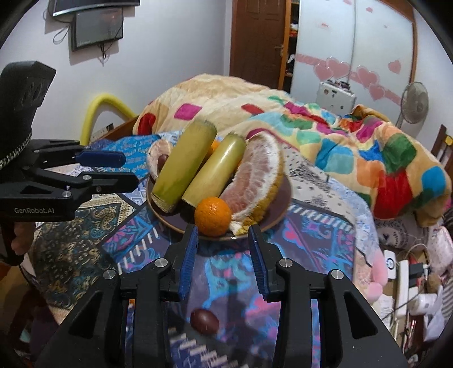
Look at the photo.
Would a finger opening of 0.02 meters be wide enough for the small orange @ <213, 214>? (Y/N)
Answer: N.
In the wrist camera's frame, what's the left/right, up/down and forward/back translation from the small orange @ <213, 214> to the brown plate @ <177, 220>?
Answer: Left 0.04 meters, down 0.01 meters and forward 0.03 meters.
